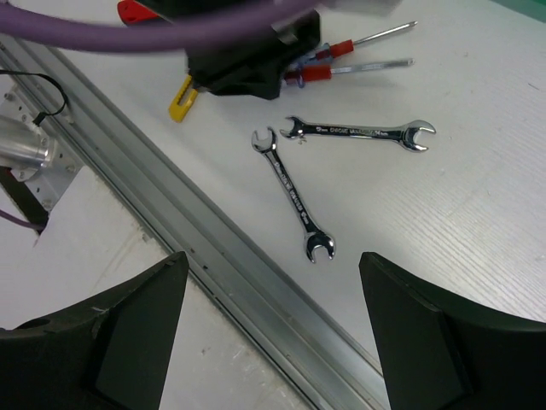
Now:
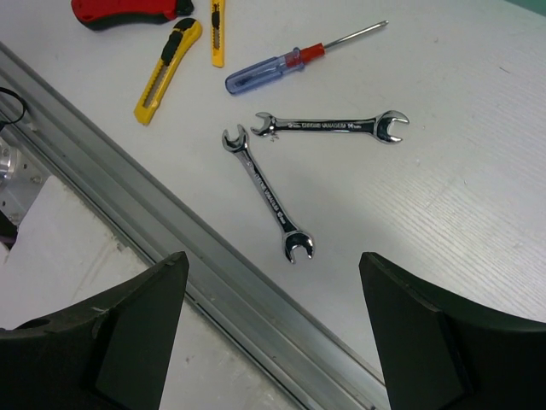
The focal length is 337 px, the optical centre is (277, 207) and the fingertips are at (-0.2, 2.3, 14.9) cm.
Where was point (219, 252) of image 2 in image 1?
[240, 248]
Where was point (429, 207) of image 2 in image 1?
[451, 215]
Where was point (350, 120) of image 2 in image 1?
[377, 128]
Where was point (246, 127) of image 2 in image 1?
[276, 129]
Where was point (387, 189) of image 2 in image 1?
[411, 195]
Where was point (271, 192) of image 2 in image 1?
[296, 192]
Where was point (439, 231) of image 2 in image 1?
[460, 240]
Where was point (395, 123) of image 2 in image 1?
[422, 132]
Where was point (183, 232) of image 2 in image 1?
[207, 228]
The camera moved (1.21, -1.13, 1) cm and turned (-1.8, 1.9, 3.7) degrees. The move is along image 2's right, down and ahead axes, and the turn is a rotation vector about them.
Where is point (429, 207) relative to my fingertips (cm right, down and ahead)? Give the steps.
Match in image 1: (451, 215)
Lens distortion: small
With the camera's turn undone = (451, 215) rotated by (1.8, -1.9, -3.7) degrees = (437, 194)
Parallax in y = 194 - 207 = -13 px
Pixels from centre = 194 - 207 = -13 px
Depth = (focal length · move down - pixels from centre · move ahead) / parallax = (337 · (-1.13) - (-13) · 1) / (-13) = (-380.81 - (-13)) / (-13) = -367.81 / (-13) = 28.3 cm
Right of the camera = (x - centre x) · depth / focal length = (429 - 277) · 28.3 / 337 = 12.8 cm
Down from the camera = (y - centre y) · depth / focal length = (207 - 207) · 28.3 / 337 = 0.0 cm
From the fingertips = (right, down, depth) - fingertips = (12.8, 0.0, 28.3) - (-0.2, 2.3, 14.9) = (13.0, -2.3, 13.4) cm
Between the fingers? no
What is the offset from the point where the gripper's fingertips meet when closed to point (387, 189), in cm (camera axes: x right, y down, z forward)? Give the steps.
Match in image 1: (411, 195)
Lens distortion: small, but the parallax is too slight for a reliable depth
Depth by eye ≈ 30.1 cm
Right of the camera = (x - centre x) · depth / focal length = (387 - 277) · 30.1 / 337 = 9.8 cm
Down from the camera = (y - centre y) · depth / focal length = (189 - 207) · 30.1 / 337 = -1.6 cm
From the fingertips = (right, down, depth) - fingertips = (9.8, -1.6, 30.1) - (-0.2, 2.3, 14.9) = (10.0, -3.9, 15.2) cm
Between the fingers? no
